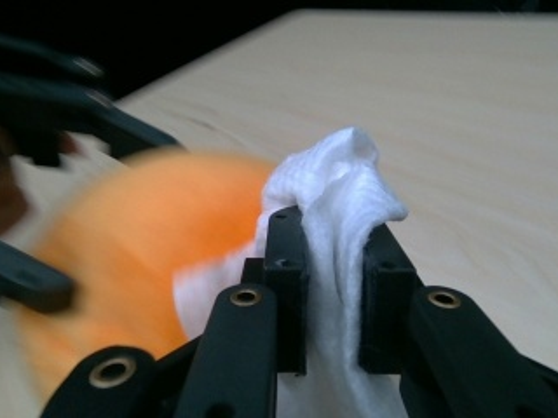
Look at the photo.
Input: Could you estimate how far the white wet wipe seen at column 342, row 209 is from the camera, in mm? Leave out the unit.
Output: 87
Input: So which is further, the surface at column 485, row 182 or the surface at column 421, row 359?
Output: surface at column 485, row 182
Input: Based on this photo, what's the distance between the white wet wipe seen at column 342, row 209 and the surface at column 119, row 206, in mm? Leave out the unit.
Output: 67
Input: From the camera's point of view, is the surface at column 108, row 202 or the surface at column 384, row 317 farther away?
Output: surface at column 108, row 202
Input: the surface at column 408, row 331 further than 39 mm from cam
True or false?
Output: True.
